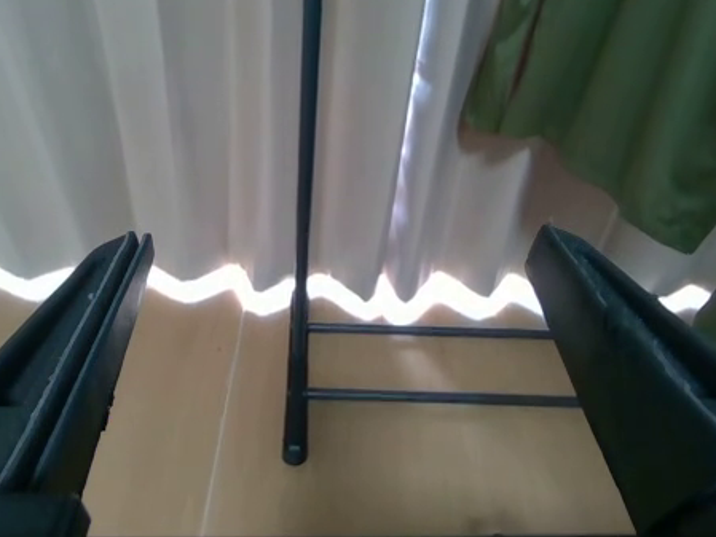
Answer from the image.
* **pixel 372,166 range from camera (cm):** 95.6
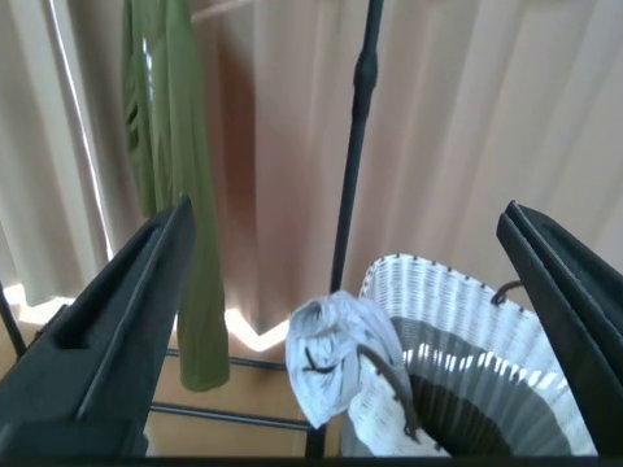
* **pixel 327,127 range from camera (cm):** 87.8
